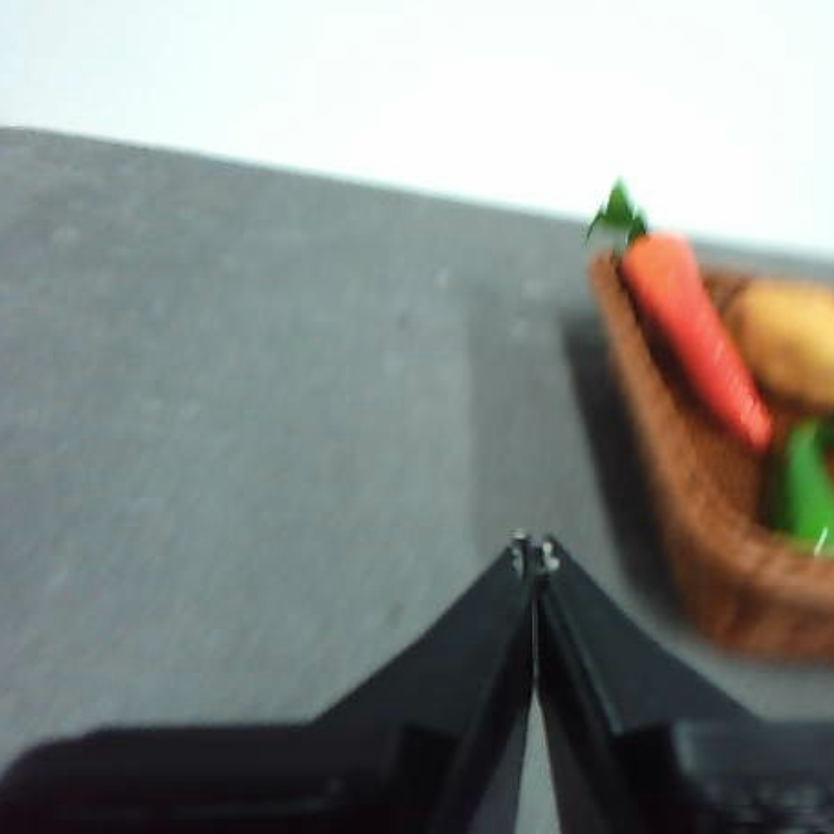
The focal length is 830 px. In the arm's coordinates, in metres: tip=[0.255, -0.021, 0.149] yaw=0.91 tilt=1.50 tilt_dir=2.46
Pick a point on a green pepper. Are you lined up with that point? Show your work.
Green pepper: pixel (811, 513)
Spot straight below the gripper: below the image
Offset right in the image: about 0.136 m
Offset up in the image: about 0.185 m
Image right, in the arm's axes = (cos(yaw), sin(yaw)) = (cos(0.91), sin(0.91)) = (0.614, 0.790)
Image up, in the arm's axes = (-sin(yaw), cos(yaw)) = (-0.790, 0.614)
Move = offset right * image right + offset up * image up = 0.136 * (0.614, 0.790) + 0.185 * (-0.790, 0.614) = (-0.063, 0.221) m
Target = tip + move = (0.255, -0.021) + (-0.063, 0.221) = (0.192, 0.200) m
Distance to move = sqrt((-0.063)^2 + 0.221^2) = 0.230 m
Lined up (within 0.02 m)? 0.230 >= 0.02, so no
